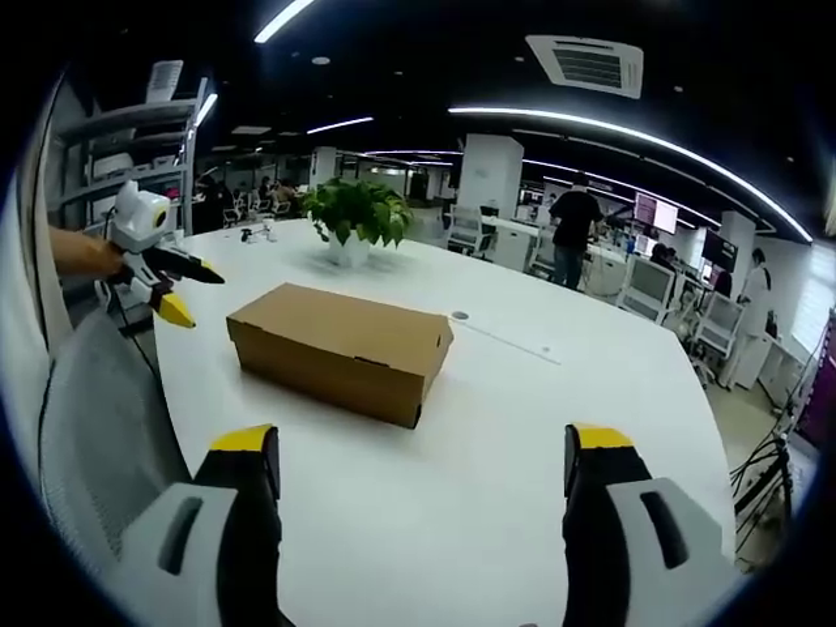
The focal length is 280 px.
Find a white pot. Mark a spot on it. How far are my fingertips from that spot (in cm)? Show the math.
Where the fingertips would meet: at (441, 420), depth ≈ 12.8 cm
White pot: at (349, 255), depth ≈ 86.1 cm
Forward = object depth - fingertip depth = 86.1 - 12.8 = 73.3 cm
Right of the fingertips ≈ -23.6 cm
Down from the fingertips ≈ -22.8 cm
Distance = sqrt(forward^2 + right^2 + down^2) = sqrt(73.3^2 + (-23.6)^2 + (-22.8)^2) = 80.3 cm
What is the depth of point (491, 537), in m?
0.188
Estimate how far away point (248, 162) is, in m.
5.054
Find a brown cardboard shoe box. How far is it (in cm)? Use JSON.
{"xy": [367, 358], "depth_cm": 29.8}
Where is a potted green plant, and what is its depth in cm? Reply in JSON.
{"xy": [355, 214], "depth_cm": 77.5}
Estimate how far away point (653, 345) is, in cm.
60.2
